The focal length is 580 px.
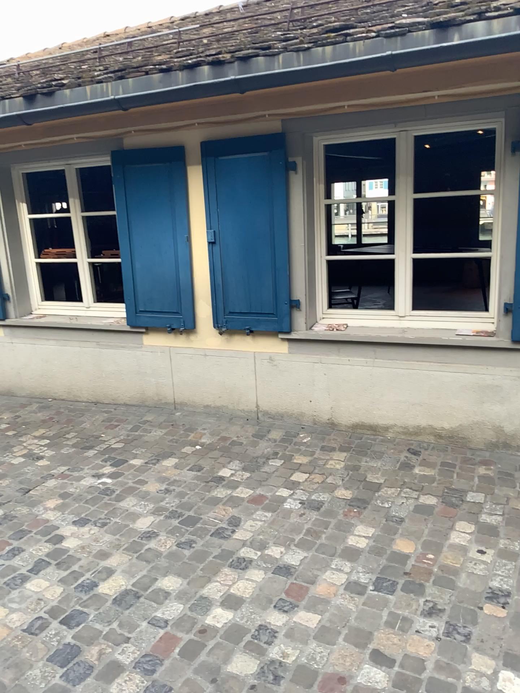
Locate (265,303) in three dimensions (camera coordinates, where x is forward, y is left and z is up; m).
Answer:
(3.82, -0.04, 0.24)

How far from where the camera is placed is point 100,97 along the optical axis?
11.7ft

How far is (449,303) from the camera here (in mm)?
3639

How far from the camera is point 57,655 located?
203 centimetres

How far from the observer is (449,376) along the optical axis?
346cm

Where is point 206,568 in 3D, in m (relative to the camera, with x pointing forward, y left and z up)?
(2.46, 0.23, -0.98)

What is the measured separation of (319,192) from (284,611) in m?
2.50

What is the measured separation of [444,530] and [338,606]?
722 millimetres

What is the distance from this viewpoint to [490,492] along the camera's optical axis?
294 cm

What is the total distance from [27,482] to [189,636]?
5.56ft

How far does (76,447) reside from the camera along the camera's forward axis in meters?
3.80

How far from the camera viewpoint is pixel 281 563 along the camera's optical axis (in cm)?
247

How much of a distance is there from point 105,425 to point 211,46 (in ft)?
8.61

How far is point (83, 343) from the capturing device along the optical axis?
4.58m

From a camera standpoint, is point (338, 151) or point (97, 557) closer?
point (97, 557)

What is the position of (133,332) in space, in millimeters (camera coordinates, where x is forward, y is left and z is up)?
(4332, 950, 45)

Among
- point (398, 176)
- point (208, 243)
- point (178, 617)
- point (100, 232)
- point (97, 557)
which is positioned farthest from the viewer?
point (100, 232)

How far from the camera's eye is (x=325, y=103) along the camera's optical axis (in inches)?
123

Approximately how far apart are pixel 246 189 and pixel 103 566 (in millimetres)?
2357

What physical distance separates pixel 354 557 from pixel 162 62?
299 cm

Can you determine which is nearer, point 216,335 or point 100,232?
point 216,335

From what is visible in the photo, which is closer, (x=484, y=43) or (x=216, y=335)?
(x=484, y=43)

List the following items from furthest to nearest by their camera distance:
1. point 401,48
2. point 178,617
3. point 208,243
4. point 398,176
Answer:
point 208,243 → point 398,176 → point 401,48 → point 178,617
